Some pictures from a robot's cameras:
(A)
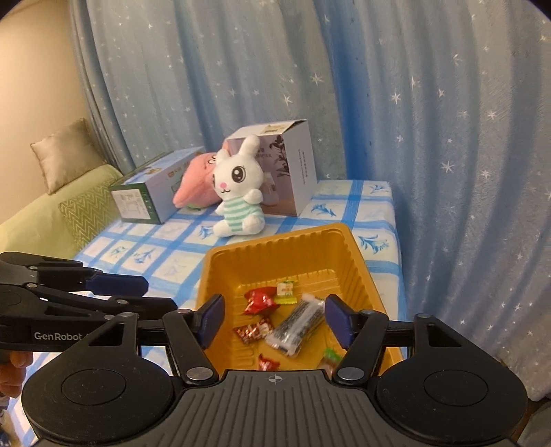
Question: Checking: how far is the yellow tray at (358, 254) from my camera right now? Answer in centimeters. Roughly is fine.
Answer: about 32 centimetres

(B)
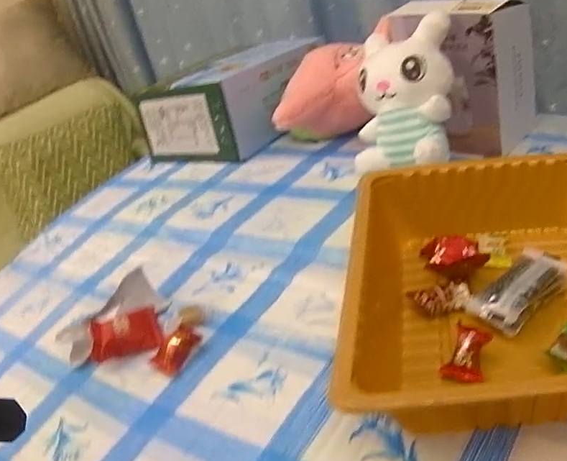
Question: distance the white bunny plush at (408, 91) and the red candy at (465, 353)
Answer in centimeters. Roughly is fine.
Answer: about 33 centimetres

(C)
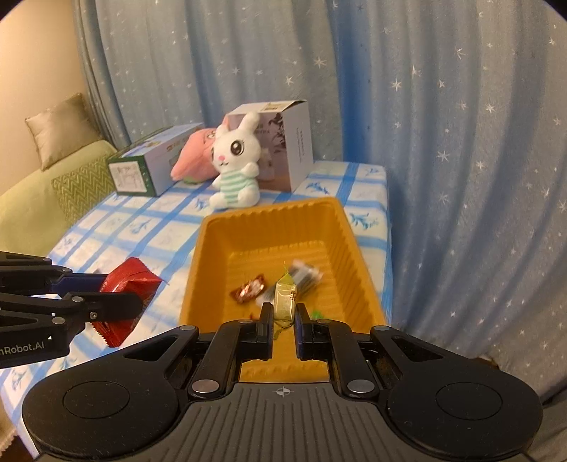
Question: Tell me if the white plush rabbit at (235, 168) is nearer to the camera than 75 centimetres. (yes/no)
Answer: yes

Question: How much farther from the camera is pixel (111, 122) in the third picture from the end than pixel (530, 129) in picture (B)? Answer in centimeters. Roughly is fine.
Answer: 55 centimetres

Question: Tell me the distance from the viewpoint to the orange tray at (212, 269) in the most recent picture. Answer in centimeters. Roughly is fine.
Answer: about 37 centimetres

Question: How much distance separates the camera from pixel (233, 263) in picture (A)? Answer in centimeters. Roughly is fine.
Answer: about 39 centimetres

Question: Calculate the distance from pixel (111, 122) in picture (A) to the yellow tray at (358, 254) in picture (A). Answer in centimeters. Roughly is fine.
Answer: about 159 centimetres

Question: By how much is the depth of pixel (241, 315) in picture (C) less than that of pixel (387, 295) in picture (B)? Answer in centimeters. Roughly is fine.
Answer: 5 centimetres

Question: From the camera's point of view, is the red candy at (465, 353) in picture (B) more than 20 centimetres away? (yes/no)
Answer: yes

